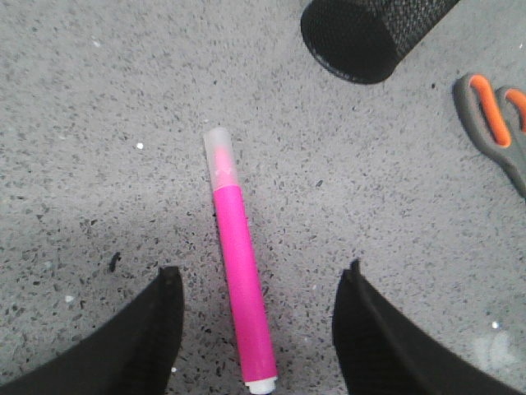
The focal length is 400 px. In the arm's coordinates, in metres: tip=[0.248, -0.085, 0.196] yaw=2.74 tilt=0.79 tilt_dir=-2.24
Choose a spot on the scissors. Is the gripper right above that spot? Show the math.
Scissors: at (499, 136)
Where the gripper would land: (206, 318)
Gap right in the picture ≈ 0.213 m
Gap up in the picture ≈ 0.140 m
Picture right, in the arm's axes = (cos(yaw), sin(yaw)) = (cos(2.74), sin(2.74)) = (-0.920, 0.391)
Picture up, in the arm's axes = (-sin(yaw), cos(yaw)) = (-0.391, -0.920)
Move = gap right × picture right + gap up × picture up = 0.213 × (-0.920, 0.391) + 0.140 × (-0.391, -0.920) = (-0.251, -0.046) m
New position = tip + move = (0.248, -0.085) + (-0.251, -0.046) = (-0.003, -0.131) m
Length of the move = √((-0.251)² + (-0.046)²) = 0.255 m
Lined up (within 0.02 m)? 0.255 ≥ 0.02, so no
